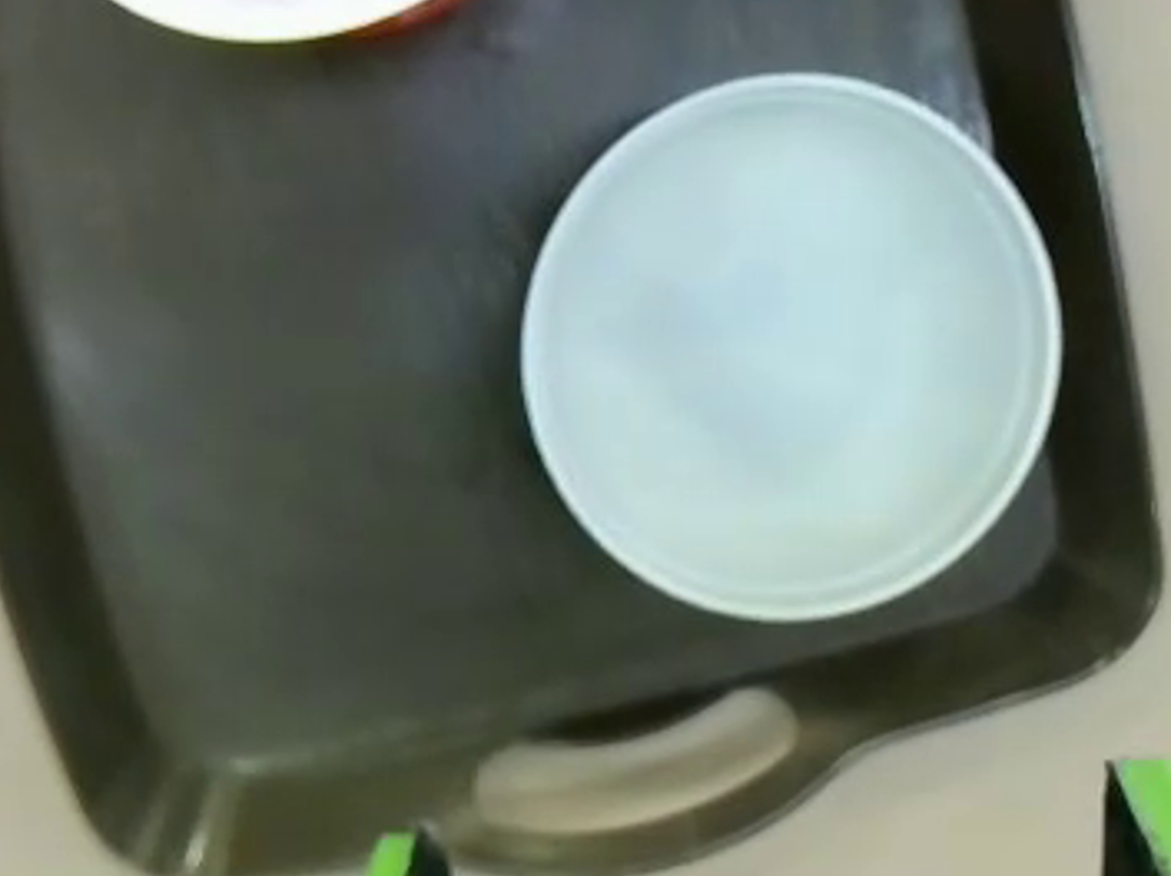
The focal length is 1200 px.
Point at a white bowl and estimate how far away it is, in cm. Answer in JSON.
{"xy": [791, 346], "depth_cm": 27.8}
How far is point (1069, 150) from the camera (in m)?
0.280
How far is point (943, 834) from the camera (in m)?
0.343
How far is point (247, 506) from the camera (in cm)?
28.4
